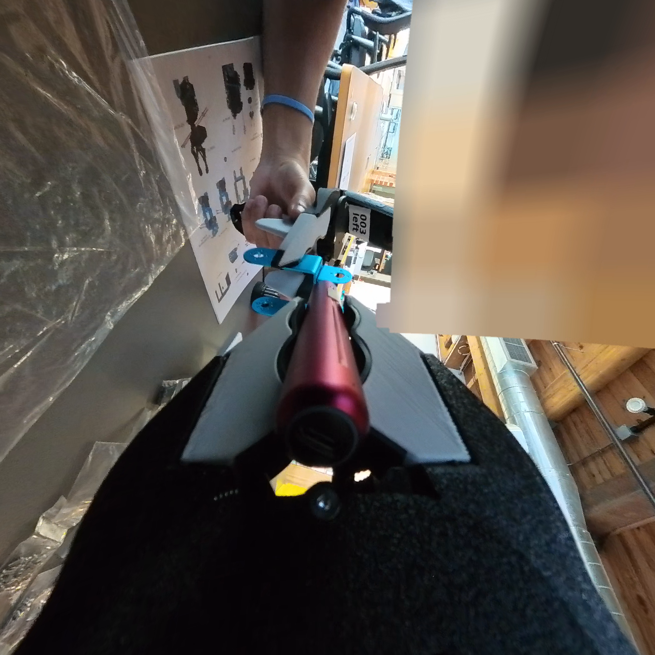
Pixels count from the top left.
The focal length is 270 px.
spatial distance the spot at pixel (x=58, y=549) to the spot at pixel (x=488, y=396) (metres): 4.3
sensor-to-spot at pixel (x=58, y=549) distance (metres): 0.2
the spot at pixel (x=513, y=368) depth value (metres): 3.2
